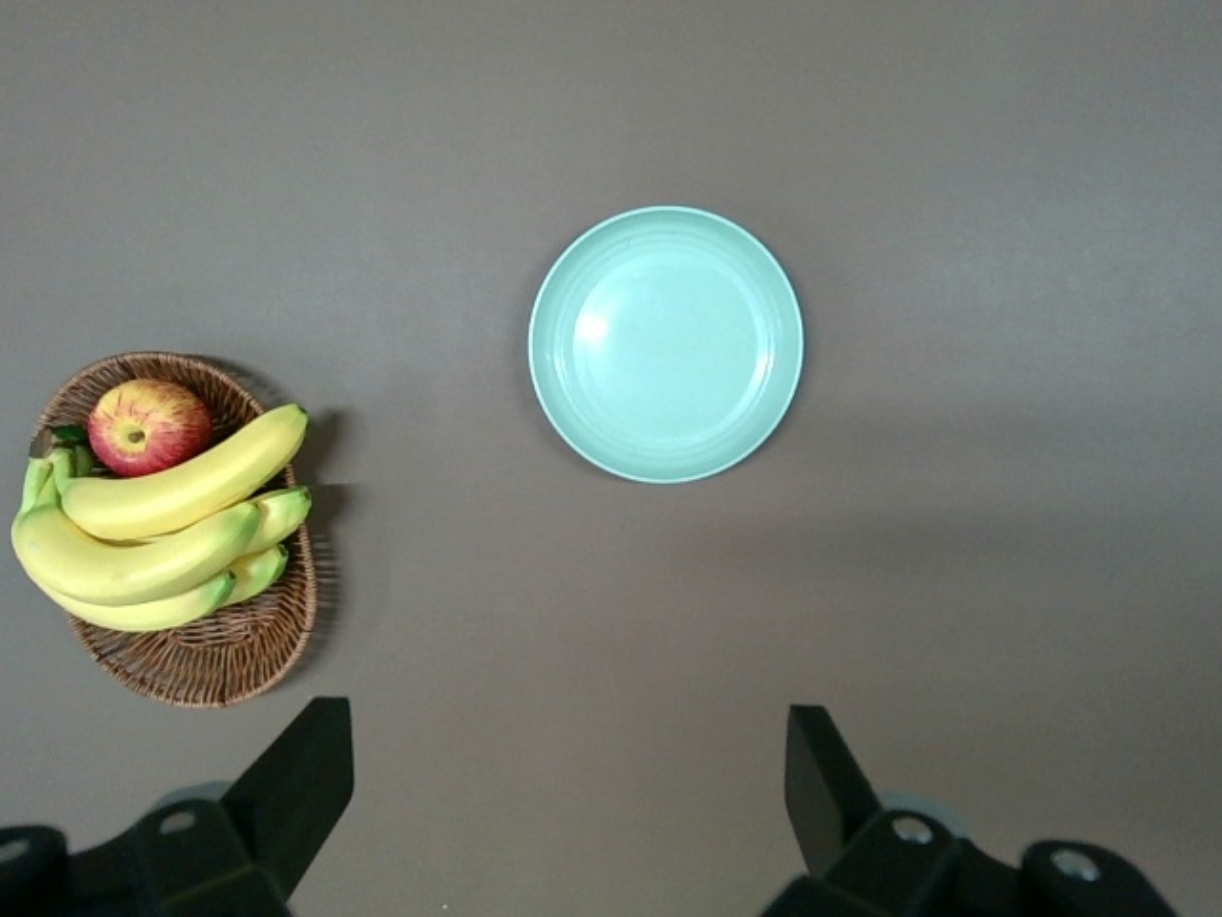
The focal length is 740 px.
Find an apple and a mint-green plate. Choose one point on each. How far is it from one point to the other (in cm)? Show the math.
Apple: at (149, 425), depth: about 50.9 cm
Mint-green plate: at (669, 319), depth: about 55.1 cm
Gap in the image plane: about 37.2 cm
Depth gap = 55.1 - 50.9 = 4.2 cm
Total distance = sqrt(gap in the image plane^2 + depth gap^2) = sqrt(37.2^2 + 4.2^2) = 37.4 cm
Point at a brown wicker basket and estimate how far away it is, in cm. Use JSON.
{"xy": [218, 660], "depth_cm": 59.6}
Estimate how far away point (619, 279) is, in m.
0.546
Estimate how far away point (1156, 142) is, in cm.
52.8
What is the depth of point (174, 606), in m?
0.515
